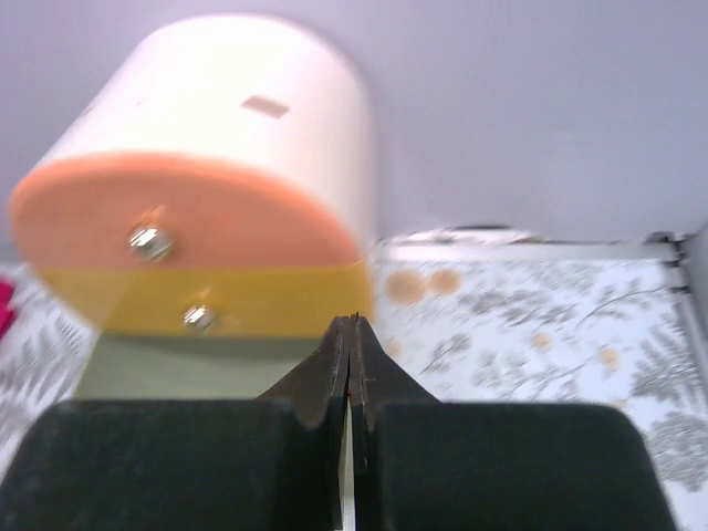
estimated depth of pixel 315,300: 281 millimetres.
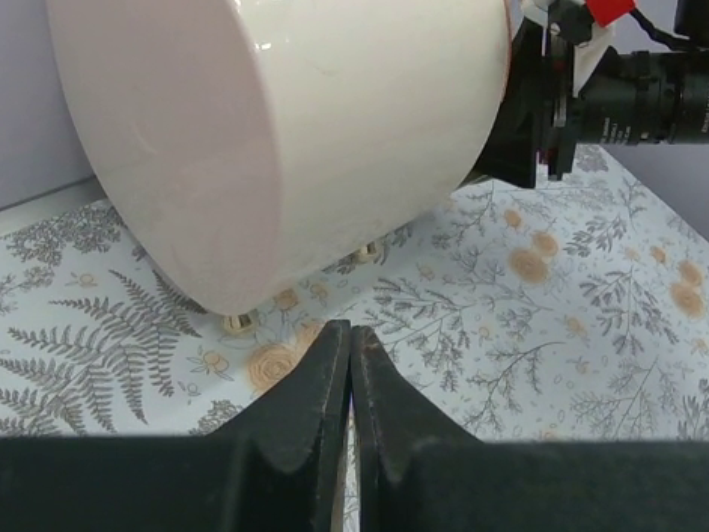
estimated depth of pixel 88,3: 296 millimetres.
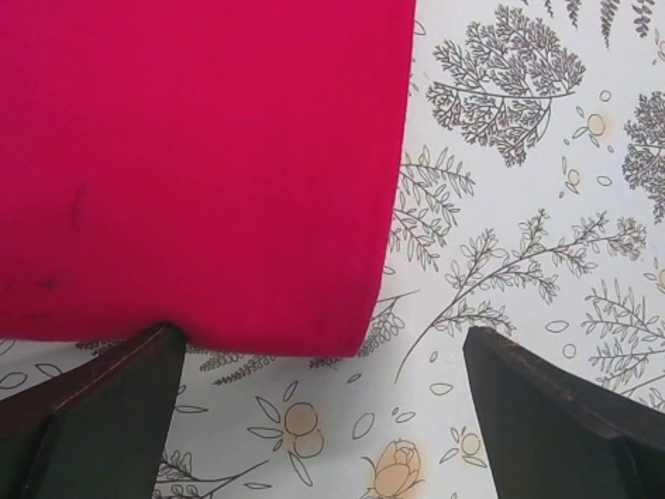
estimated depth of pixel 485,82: 202 millimetres.
